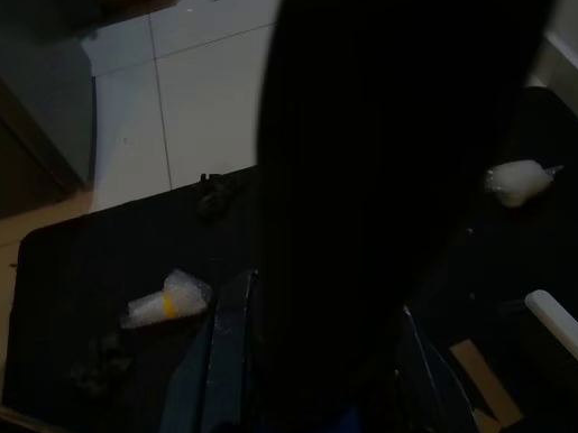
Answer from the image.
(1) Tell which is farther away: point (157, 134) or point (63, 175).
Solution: Point (157, 134).
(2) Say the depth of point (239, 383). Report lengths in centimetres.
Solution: 7.0 cm.
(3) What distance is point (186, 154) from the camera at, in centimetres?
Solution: 104.7 cm.
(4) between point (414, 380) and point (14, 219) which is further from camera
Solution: Point (14, 219).
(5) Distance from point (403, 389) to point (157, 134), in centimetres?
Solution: 110.6 cm.
